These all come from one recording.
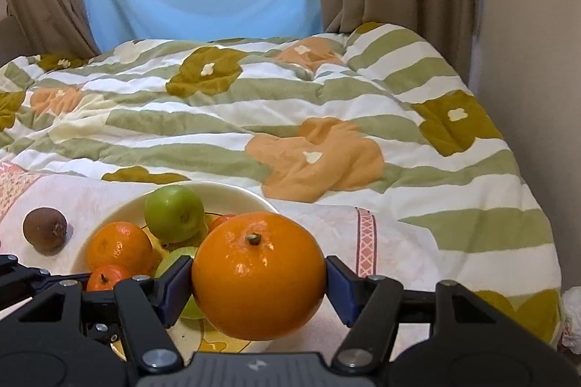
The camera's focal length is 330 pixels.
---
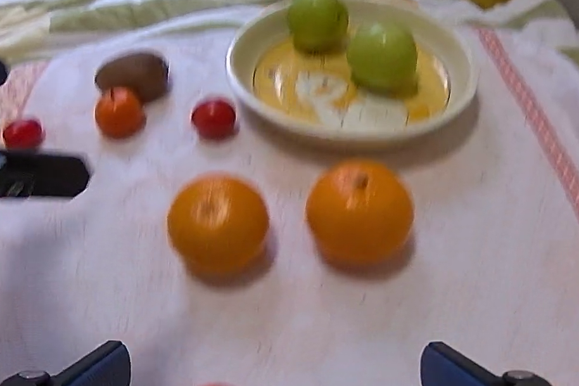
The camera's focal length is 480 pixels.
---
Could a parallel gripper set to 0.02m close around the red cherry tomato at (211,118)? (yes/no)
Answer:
No.
